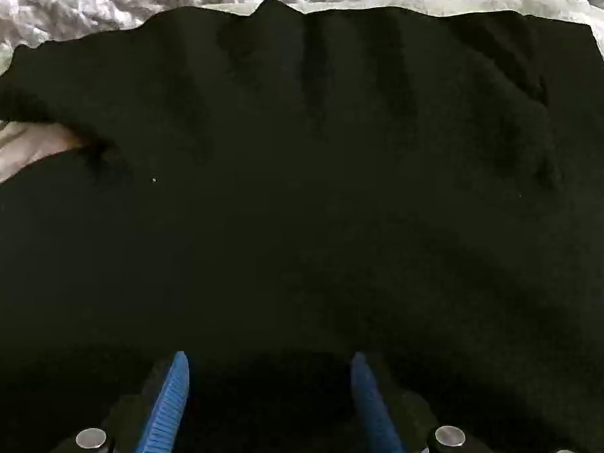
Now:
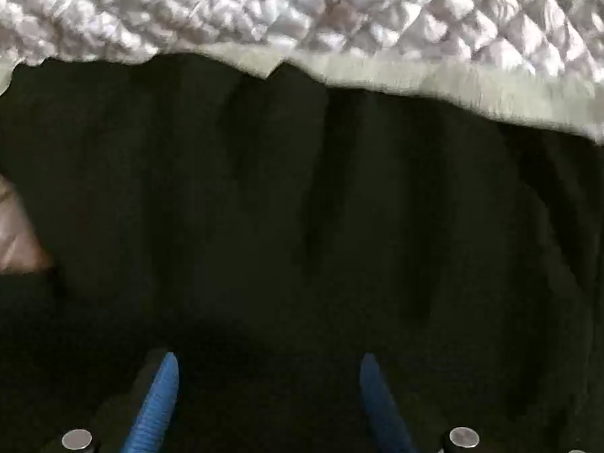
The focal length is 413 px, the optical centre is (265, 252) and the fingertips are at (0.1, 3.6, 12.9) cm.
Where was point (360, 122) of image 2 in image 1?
[333, 27]
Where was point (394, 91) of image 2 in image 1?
[358, 8]
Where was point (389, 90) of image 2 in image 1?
[354, 9]
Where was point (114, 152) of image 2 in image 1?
[120, 90]
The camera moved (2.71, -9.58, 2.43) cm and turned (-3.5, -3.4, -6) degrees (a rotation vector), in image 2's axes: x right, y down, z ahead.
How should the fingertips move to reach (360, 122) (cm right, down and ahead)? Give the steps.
In image 1: (333, 27)
Lens distortion: too large to triangulate
Depth by eye ≈ 21.8 cm
Right of the camera ≈ 5.3 cm
Down from the camera ≈ -7.3 cm
From the fingertips = (right, down, depth) − fingertips = (5.3, -7.3, 21.8) − (0.1, 3.6, 12.9) = (5.2, -10.9, 8.9) cm
If I closed now, would that point be between the fingertips? no
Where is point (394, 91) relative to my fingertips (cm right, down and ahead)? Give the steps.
In image 1: (358, 8)
Lens distortion: too large to triangulate
Depth by eye ≈ 23.9 cm
Right of the camera ≈ 8.2 cm
Down from the camera ≈ -10.3 cm
From the fingertips = (right, down, depth) − fingertips = (8.2, -10.3, 23.9) − (0.1, 3.6, 12.9) = (8.1, -13.9, 11.0) cm
If I closed now, would that point be between the fingertips? no
